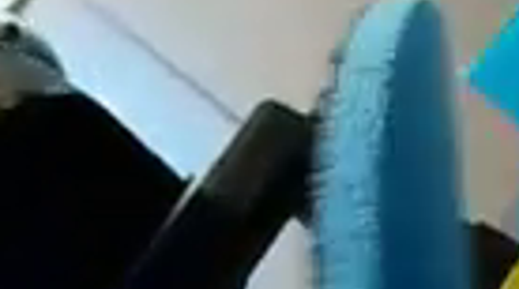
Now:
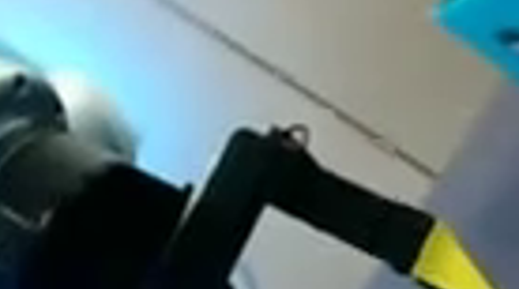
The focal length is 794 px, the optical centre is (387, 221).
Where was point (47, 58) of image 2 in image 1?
hidden
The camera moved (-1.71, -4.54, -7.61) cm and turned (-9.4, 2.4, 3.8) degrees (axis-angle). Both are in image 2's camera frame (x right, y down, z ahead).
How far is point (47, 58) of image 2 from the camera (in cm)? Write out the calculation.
Same point in image 1: hidden, so can't triangulate
Depth by eye ≈ 189.5 cm
